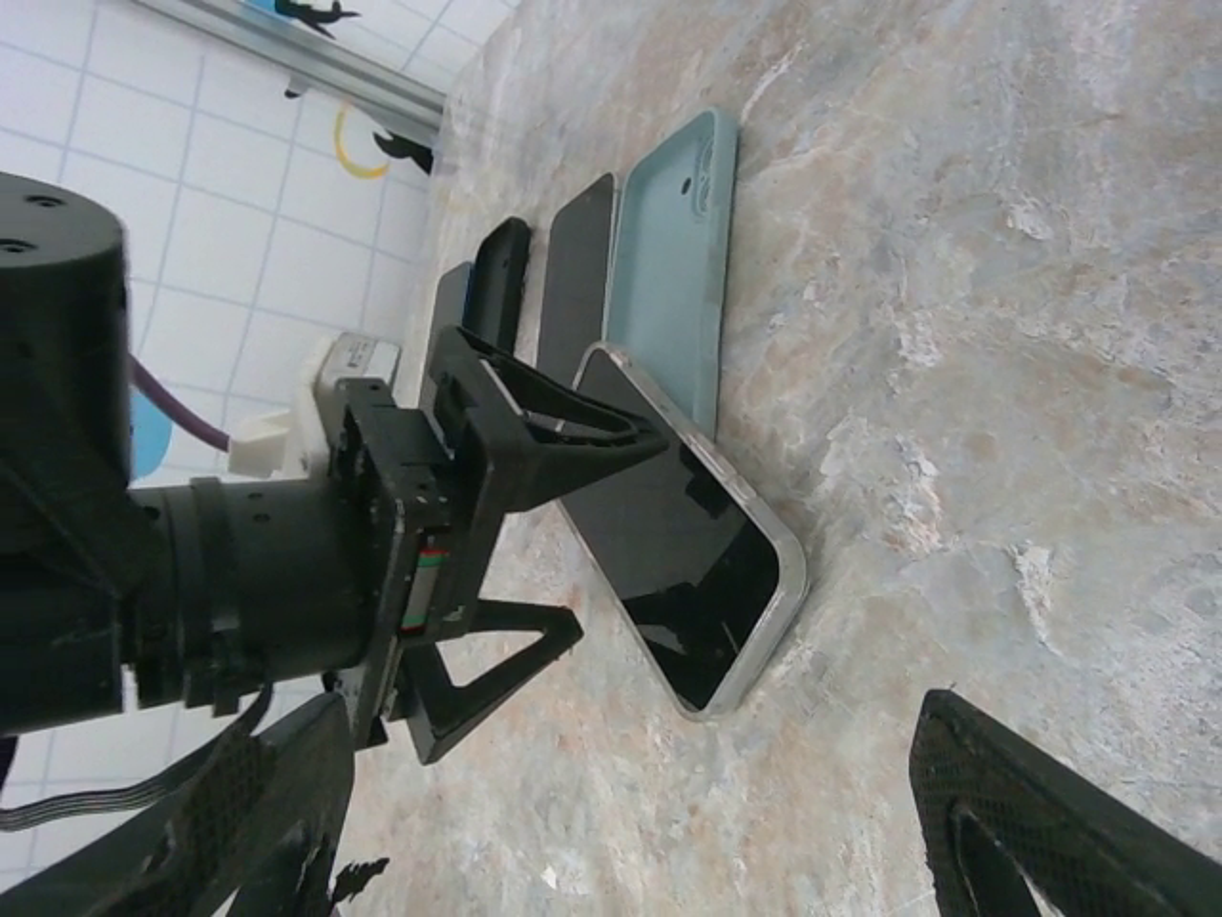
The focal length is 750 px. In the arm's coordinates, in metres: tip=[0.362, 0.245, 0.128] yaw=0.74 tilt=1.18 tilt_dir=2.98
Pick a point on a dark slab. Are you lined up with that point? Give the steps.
Dark slab: pixel (575, 287)
Where the gripper would land if it went straight down: (1101, 732)
Offset right in the image ≈ -0.202 m
Offset up in the image ≈ 0.214 m
Image right, in the arm's axes = (cos(yaw), sin(yaw)) = (cos(0.74), sin(0.74)) = (0.738, 0.674)
Image up, in the arm's axes = (-sin(yaw), cos(yaw)) = (-0.674, 0.738)
Move = offset right × image right + offset up × image up = -0.202 × (0.738, 0.674) + 0.214 × (-0.674, 0.738) = (-0.293, 0.022) m
Goal = tip + move = (0.362, 0.245) + (-0.293, 0.022) = (0.069, 0.267) m
Distance to move = √((-0.293)² + 0.022²) = 0.294 m
Lined up (within 0.02 m)? 0.294 ≥ 0.02, so no
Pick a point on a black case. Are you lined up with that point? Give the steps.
Black case: pixel (493, 287)
Where the gripper would land if it went straight down: (1101, 732)
Offset right in the image ≈ -0.319 m
Offset up in the image ≈ 0.279 m
Image right, in the arm's axes = (cos(yaw), sin(yaw)) = (cos(0.74), sin(0.74)) = (0.738, 0.674)
Image up, in the arm's axes = (-sin(yaw), cos(yaw)) = (-0.674, 0.738)
Move = offset right × image right + offset up × image up = -0.319 × (0.738, 0.674) + 0.279 × (-0.674, 0.738) = (-0.423, -0.009) m
Goal = tip + move = (0.362, 0.245) + (-0.423, -0.009) = (-0.061, 0.236) m
Distance to move = √((-0.423)² + (-0.009)²) = 0.423 m
Lined up (within 0.02 m)? 0.423 ≥ 0.02, so no
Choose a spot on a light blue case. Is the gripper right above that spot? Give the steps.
Light blue case: pixel (673, 268)
Where the gripper would land if it went straight down: (1101, 732)
Offset right in the image ≈ -0.132 m
Offset up in the image ≈ 0.188 m
Image right, in the arm's axes = (cos(yaw), sin(yaw)) = (cos(0.74), sin(0.74)) = (0.738, 0.674)
Image up, in the arm's axes = (-sin(yaw), cos(yaw)) = (-0.674, 0.738)
Move = offset right × image right + offset up × image up = -0.132 × (0.738, 0.674) + 0.188 × (-0.674, 0.738) = (-0.224, 0.050) m
Goal = tip + move = (0.362, 0.245) + (-0.224, 0.050) = (0.138, 0.295) m
Distance to move = √((-0.224)² + 0.050²) = 0.230 m
Lined up (within 0.02 m)? 0.230 ≥ 0.02, so no
